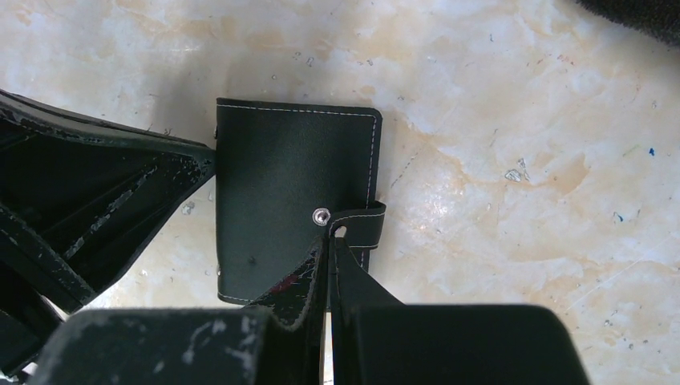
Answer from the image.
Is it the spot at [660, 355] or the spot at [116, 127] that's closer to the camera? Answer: spot at [116, 127]
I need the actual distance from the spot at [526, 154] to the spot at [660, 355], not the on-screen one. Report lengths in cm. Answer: 14.2
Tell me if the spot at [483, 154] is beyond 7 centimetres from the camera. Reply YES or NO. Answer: YES
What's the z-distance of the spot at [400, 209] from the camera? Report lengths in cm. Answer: 18.1
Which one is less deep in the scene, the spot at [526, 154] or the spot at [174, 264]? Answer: spot at [526, 154]
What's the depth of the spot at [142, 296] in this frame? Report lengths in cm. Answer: 20.7
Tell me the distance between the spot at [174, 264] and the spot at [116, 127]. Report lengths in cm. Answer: 9.5
